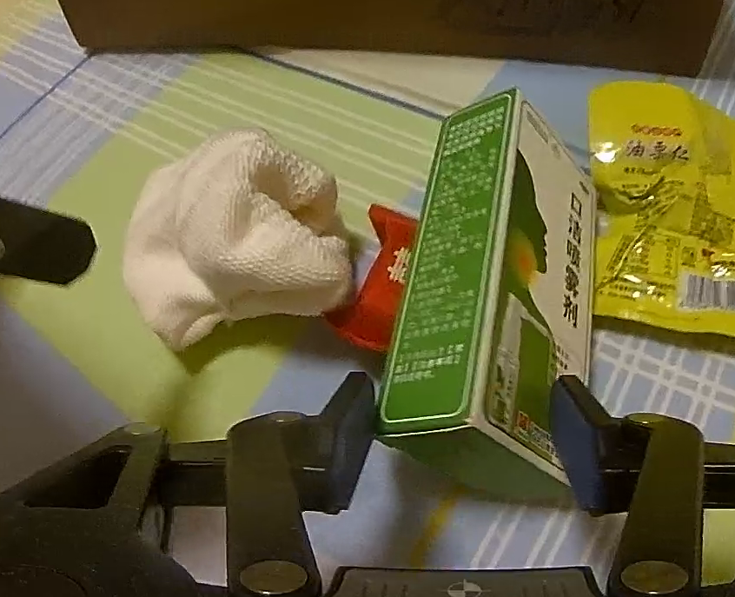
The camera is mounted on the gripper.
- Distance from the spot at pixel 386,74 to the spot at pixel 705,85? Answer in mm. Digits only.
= 153
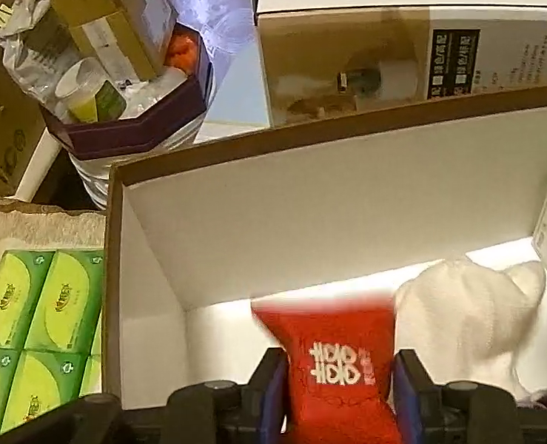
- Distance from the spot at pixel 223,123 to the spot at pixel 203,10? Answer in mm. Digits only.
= 1095
